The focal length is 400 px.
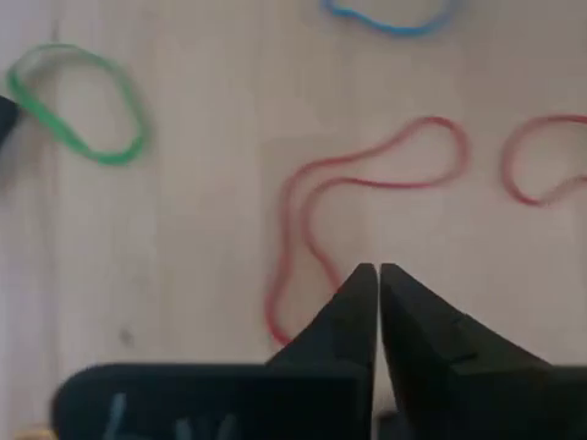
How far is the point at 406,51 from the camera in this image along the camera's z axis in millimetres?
180

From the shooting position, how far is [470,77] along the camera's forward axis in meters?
0.176

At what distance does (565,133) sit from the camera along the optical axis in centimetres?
17.0

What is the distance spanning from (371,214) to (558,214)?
0.278 ft

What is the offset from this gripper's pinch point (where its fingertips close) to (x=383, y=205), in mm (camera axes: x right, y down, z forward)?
(20, -25, 69)

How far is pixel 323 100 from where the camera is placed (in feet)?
0.599

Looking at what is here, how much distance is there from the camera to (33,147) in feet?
0.641

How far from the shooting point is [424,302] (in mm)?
77

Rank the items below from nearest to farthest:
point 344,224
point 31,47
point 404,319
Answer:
point 404,319
point 344,224
point 31,47

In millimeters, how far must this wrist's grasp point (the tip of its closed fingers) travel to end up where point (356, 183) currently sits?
79

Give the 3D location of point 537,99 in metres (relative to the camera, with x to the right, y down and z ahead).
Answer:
(0.112, -0.056, 0.172)

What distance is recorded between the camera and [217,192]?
0.185 meters

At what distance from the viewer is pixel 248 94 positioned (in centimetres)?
18.7

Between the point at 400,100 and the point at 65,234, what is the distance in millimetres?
165

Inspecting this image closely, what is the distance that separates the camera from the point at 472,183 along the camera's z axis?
173mm

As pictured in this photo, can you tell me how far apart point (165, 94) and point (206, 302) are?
98 mm

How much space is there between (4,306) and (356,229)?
16.2 centimetres

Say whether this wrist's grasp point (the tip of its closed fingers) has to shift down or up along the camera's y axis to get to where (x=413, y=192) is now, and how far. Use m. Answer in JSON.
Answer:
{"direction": "up", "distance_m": 0.031}

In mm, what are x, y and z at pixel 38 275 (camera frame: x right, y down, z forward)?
(-115, 25, 190)

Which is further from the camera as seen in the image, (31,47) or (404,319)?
(31,47)

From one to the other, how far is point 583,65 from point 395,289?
0.545ft

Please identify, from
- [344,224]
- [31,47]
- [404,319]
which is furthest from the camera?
[31,47]

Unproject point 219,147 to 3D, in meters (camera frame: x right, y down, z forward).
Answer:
(-0.033, -0.033, 0.186)

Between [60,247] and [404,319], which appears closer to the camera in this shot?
[404,319]

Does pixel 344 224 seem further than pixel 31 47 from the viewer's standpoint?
No

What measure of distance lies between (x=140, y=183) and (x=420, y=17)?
5.95 inches

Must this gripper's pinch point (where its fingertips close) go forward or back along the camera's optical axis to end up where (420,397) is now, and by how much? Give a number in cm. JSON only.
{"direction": "back", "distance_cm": 3.9}
